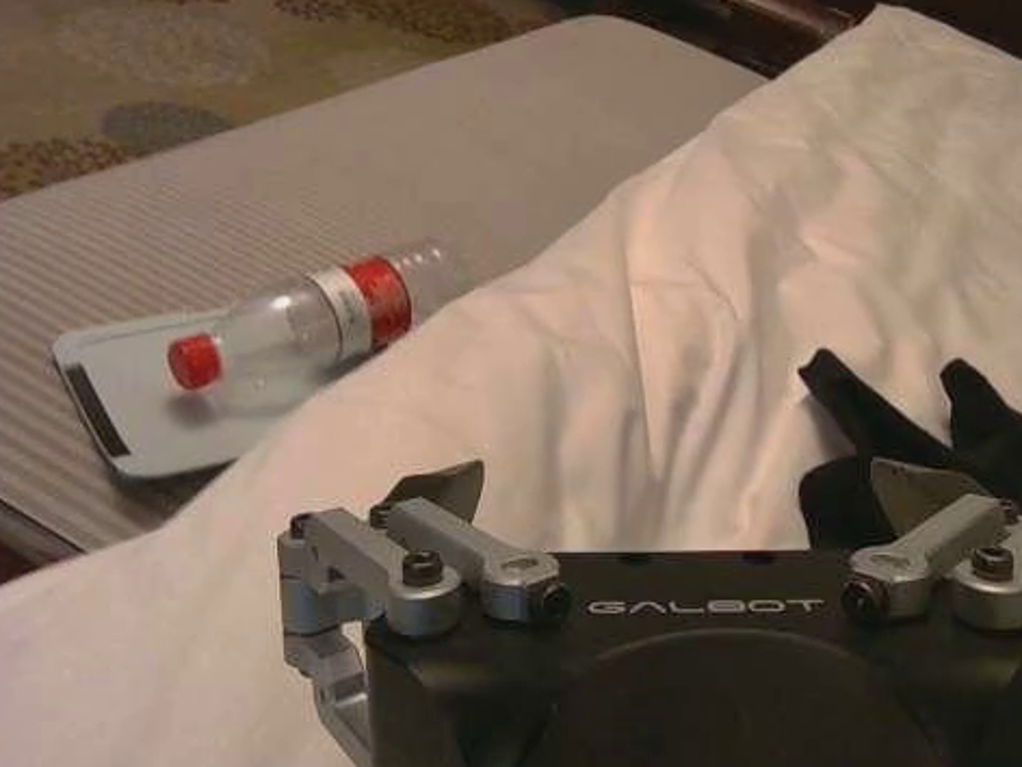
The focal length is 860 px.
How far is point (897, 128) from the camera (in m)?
0.90
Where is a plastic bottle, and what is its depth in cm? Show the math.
Location: (276, 345)
Opposite edges: (206, 389), (445, 245)
Apparent span = √((445 − 206)² + (389 − 245)²) = 279 px
Actual span ≈ 19.4 cm
Depth = focal length × actual span ÷ apparent span = 860 × 19.4 ÷ 279 = 59.8 cm
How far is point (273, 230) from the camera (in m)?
0.72
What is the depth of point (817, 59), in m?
1.14
